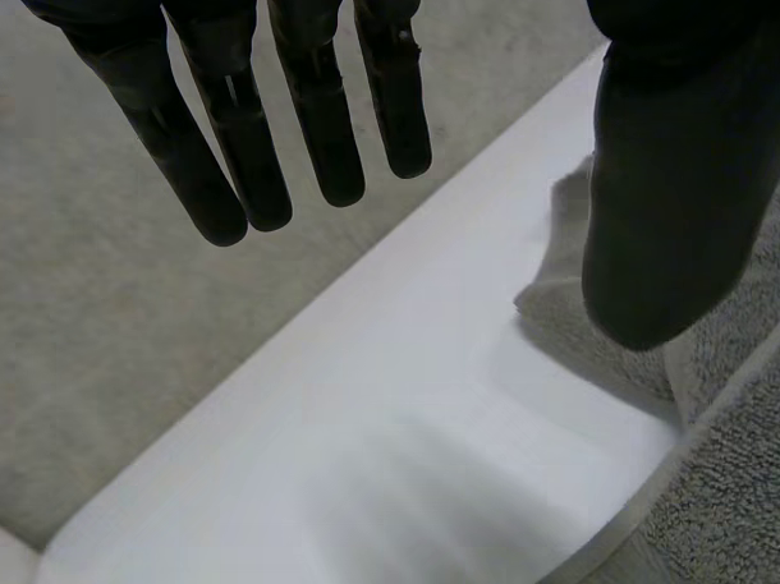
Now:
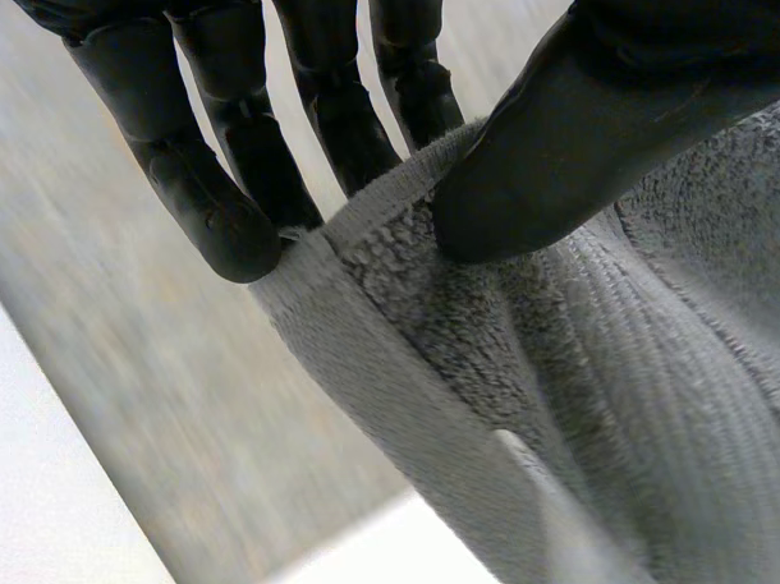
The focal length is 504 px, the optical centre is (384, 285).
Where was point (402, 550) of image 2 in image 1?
[231, 413]
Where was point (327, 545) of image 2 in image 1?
[160, 433]
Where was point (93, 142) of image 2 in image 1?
out of view
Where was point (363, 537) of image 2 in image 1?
[197, 416]
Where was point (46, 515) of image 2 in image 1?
out of view
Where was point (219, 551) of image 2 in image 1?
[34, 470]
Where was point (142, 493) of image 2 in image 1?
out of view
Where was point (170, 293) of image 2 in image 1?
out of view
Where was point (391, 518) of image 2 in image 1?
[223, 391]
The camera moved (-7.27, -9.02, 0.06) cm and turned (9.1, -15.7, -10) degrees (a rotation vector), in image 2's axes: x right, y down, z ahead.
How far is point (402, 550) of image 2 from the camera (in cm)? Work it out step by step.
Same point in image 1: (231, 413)
Lens distortion: small
Corrected for the turn = (231, 413) rotated by (-9.1, 15.7, 10) degrees = (343, 476)
Disparity in y = 476 - 550 = -74 px
Pixels from centre = 476 - 285 = 191 px
Depth = (focal length · move down - pixels from centre · move ahead) / disparity = (504 · (-9.02) - 191 · 0.06) / (-74) = (-4546.08 - 11.46) / (-74) = -4557.54 / (-74) = 61.6 cm
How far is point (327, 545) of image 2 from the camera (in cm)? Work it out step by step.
Same point in image 1: (160, 433)
Lens distortion: small
Corrected for the turn = (160, 433) rotated by (-9.1, 15.7, 10) degrees = (275, 479)
Disparity in y = 479 - 545 = -66 px
Pixels from centre = 479 - 285 = 194 px
Depth = (focal length · move down - pixels from centre · move ahead) / disparity = (504 · (-9.02) - 194 · 0.06) / (-66) = (-4546.08 - 11.64) / (-66) = -4557.72 / (-66) = 69.1 cm
